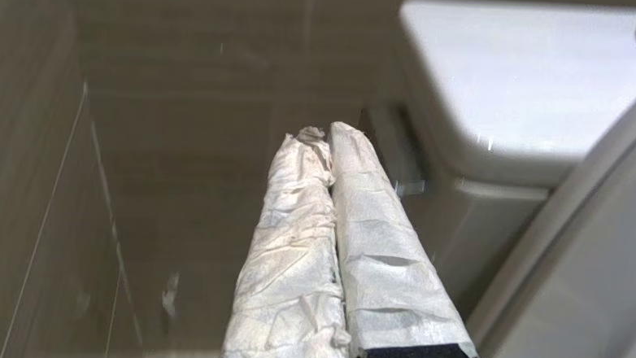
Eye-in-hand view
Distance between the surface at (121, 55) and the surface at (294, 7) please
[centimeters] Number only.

17.7

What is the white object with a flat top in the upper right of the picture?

A toilet tank

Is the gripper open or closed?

Closed

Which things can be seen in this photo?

A white toilet with its tank and raised lid or seat, brown tiled surfaces, and two gripper fingers wrapped in white material.

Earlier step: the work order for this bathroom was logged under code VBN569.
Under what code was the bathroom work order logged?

The work order was logged under code VBN569.

